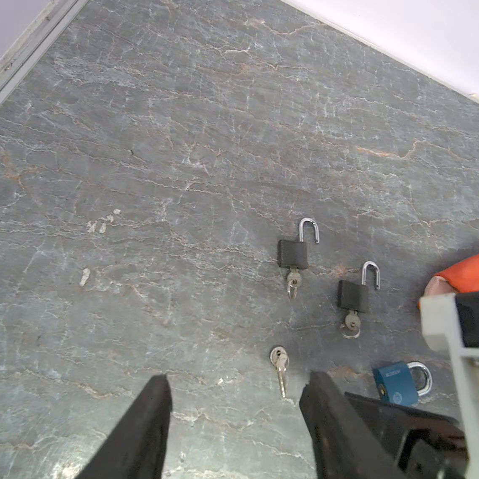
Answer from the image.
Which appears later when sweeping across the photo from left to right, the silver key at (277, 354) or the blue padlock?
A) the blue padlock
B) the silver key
A
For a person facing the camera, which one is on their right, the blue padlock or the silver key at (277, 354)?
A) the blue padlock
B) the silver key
B
